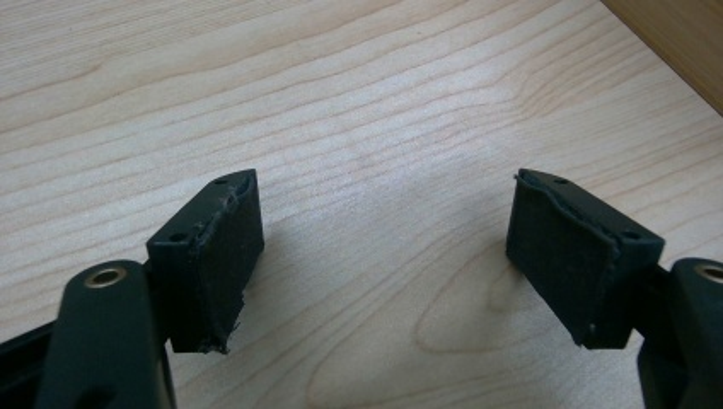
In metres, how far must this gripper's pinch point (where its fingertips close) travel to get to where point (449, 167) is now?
0.021

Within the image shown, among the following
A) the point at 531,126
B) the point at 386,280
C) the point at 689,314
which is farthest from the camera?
the point at 531,126

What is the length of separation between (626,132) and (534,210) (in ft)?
0.220

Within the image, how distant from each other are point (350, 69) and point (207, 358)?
100mm

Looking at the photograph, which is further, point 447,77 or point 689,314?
point 447,77

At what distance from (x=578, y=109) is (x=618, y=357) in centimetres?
7.7

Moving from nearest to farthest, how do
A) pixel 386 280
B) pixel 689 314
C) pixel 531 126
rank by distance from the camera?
pixel 689 314
pixel 386 280
pixel 531 126

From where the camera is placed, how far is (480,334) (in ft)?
0.304

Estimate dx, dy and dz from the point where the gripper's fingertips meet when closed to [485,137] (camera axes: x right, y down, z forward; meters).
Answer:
(0.029, -0.024, 0.006)

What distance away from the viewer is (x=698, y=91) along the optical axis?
0.413 ft

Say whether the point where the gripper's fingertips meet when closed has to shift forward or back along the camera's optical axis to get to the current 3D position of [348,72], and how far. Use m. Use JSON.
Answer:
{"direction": "forward", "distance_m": 0.018}

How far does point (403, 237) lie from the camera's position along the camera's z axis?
103 millimetres

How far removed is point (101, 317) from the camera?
2.14 inches

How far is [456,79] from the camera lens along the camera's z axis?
0.420ft

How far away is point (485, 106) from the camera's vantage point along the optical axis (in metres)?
0.123

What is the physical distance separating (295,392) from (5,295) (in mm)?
80

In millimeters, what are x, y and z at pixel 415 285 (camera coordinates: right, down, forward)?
(14, 21, 98)

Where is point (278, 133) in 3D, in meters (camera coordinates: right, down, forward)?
(-0.026, -0.023, 0.118)

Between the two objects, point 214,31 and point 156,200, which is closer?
point 156,200

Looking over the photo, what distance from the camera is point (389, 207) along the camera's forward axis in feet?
0.353

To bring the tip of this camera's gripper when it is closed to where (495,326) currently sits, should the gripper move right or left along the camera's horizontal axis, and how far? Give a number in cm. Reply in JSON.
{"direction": "right", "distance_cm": 2.4}

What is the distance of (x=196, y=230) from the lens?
6.6 centimetres

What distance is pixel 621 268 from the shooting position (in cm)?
6.2

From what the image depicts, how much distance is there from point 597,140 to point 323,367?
0.354 ft

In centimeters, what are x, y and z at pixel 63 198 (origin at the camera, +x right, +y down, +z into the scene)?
(-8.7, -0.2, 10.7)

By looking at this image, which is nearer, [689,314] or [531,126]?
[689,314]

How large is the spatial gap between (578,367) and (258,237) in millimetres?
87
